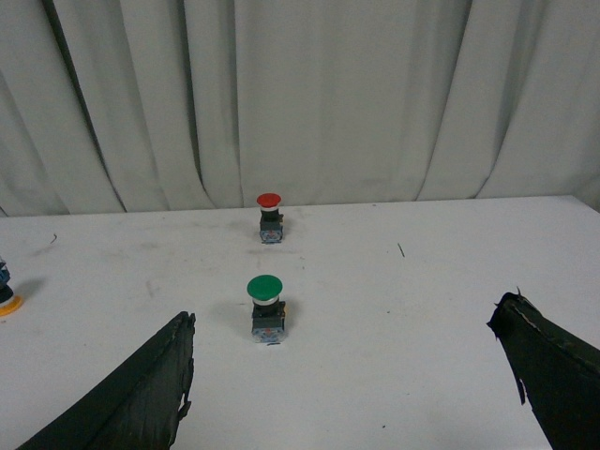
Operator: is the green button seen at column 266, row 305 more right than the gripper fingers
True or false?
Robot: False.
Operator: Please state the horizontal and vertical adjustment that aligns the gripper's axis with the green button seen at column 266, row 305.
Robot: Left: 45 mm, then down: 201 mm.
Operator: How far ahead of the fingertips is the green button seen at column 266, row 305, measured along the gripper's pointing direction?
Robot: 230 mm.
